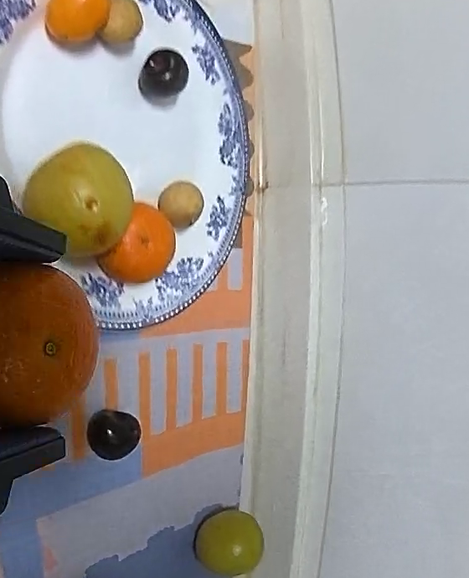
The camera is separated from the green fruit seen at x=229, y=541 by 0.32 m.
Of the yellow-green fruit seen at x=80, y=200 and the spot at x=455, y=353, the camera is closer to the yellow-green fruit seen at x=80, y=200.
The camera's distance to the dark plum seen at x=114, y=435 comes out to 0.25 m.
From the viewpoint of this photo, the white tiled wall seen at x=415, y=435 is 0.34 m away.
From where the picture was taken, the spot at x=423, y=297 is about 0.34 m away.
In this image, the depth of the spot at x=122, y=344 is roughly 0.28 m.
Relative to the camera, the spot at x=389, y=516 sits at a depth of 0.35 m.
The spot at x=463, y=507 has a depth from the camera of 0.32 m.
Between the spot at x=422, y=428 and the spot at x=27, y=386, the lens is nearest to the spot at x=27, y=386.
